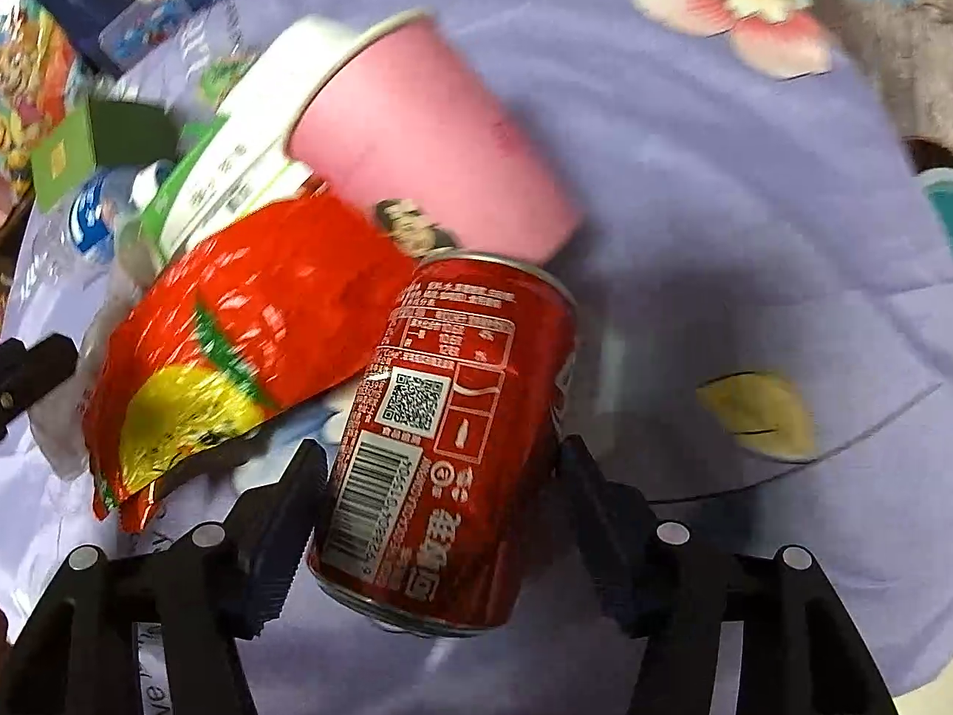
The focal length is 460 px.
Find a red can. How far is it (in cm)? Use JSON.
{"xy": [448, 447], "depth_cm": 9.7}
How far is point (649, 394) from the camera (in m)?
0.140
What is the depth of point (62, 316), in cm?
31.3
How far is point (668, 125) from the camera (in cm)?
17.4
